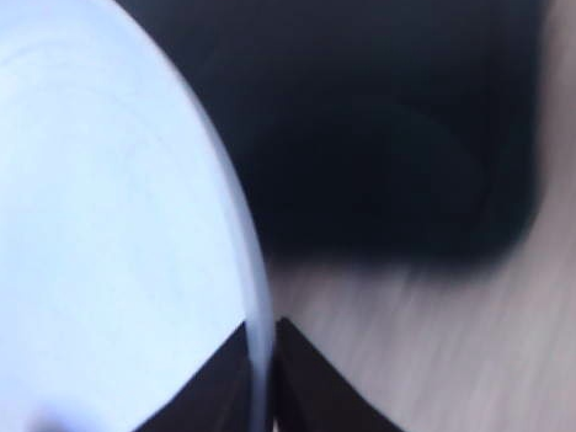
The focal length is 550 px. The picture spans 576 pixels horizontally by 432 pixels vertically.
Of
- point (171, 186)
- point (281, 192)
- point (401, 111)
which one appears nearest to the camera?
point (171, 186)

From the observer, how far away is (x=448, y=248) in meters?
0.182

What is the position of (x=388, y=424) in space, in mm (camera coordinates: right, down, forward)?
(14, 30, 81)

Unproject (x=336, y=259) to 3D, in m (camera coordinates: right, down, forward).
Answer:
(0.018, 0.016, 0.203)

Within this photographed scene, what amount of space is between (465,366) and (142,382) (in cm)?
10.3

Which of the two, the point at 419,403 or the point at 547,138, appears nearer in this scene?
the point at 547,138

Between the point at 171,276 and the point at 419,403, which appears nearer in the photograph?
the point at 171,276

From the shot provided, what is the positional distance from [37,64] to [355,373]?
0.487ft

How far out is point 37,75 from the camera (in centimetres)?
16.2

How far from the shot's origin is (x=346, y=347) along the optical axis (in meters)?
0.207

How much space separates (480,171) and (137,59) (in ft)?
0.361

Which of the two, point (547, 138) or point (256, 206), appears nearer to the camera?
point (547, 138)

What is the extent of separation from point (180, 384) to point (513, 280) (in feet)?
0.349

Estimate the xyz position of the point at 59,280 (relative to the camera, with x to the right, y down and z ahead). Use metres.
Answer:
(-0.071, 0.020, 0.171)

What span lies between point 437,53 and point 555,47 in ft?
0.114

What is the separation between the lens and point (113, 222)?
0.507 feet

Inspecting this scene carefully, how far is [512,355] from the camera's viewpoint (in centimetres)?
17.8

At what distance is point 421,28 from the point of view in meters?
0.189

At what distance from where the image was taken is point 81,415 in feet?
0.549

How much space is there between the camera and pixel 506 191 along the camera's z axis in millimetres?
173

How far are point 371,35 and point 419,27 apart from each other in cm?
1.7

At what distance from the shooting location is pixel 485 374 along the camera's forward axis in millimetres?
182

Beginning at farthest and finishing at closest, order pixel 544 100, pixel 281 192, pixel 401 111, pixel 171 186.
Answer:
pixel 281 192, pixel 401 111, pixel 544 100, pixel 171 186
